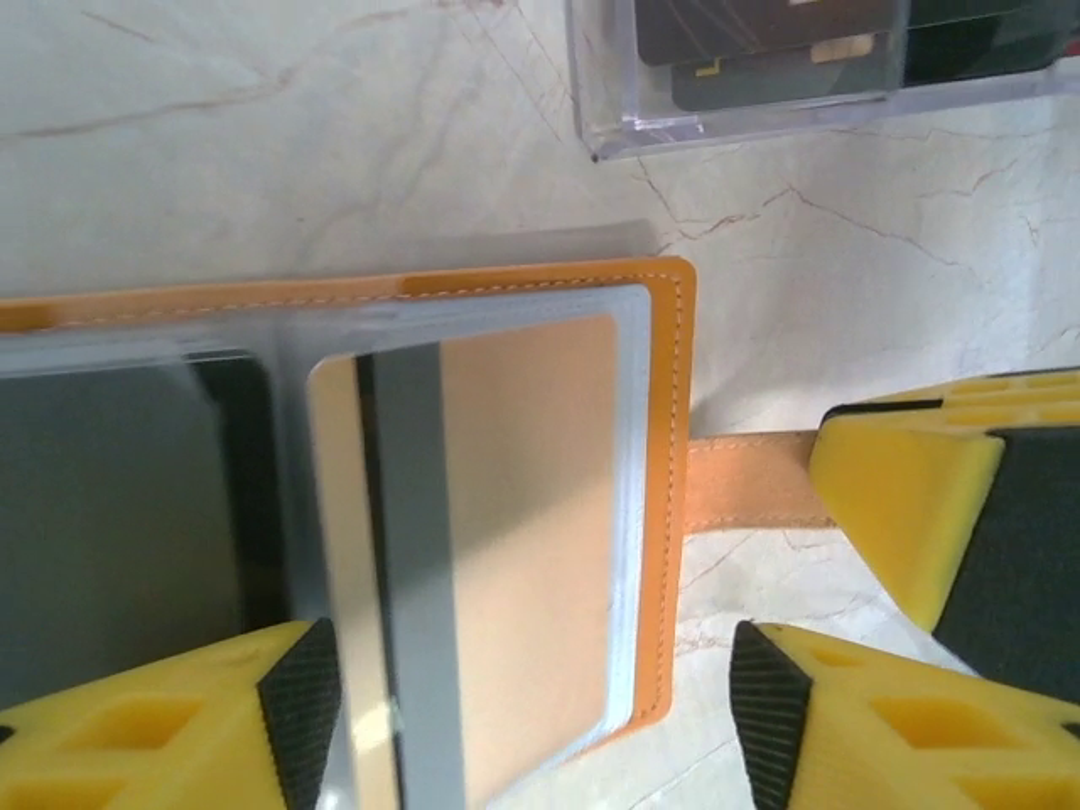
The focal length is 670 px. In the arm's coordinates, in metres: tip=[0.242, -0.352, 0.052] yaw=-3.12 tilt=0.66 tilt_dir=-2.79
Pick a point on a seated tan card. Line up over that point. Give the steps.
Seated tan card: pixel (522, 507)
Spot straight below the gripper: (470, 604)
Gap right in the image ≈ 0.010 m
Gap up in the image ≈ 0.015 m
Image right, in the arm's axes = (cos(yaw), sin(yaw)) = (cos(-3.12), sin(-3.12)) = (-1.000, -0.022)
Image up, in the arm's axes = (-sin(yaw), cos(yaw)) = (0.022, -1.000)
Move = gap right * image right + gap up * image up = 0.010 * (-1.000, -0.022) + 0.015 * (0.022, -1.000) = (-0.010, -0.015) m
Target = tip + move = (0.242, -0.352) + (-0.010, -0.015) = (0.232, -0.367) m
Distance to move = sqrt((-0.010)^2 + (-0.015)^2) = 0.018 m
Lined up already (within 0.02 m)? 0.018 < 0.02, so yes
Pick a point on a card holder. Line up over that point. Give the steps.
Card holder: pixel (675, 422)
Spot straight below the gripper: (470, 604)
Gap right in the image ≈ 0.048 m
Gap up in the image ≈ 0.022 m
Image right, in the arm's axes = (cos(yaw), sin(yaw)) = (cos(-3.12), sin(-3.12)) = (-1.000, -0.022)
Image up, in the arm's axes = (-sin(yaw), cos(yaw)) = (0.022, -1.000)
Move = gap right * image right + gap up * image up = 0.048 * (-1.000, -0.022) + 0.022 * (0.022, -1.000) = (-0.048, -0.023) m
Target = tip + move = (0.242, -0.352) + (-0.048, -0.023) = (0.194, -0.375) m
Distance to move = sqrt((-0.048)^2 + (-0.023)^2) = 0.053 m
Lined up already (within 0.02 m)? 0.053 >= 0.02, so no
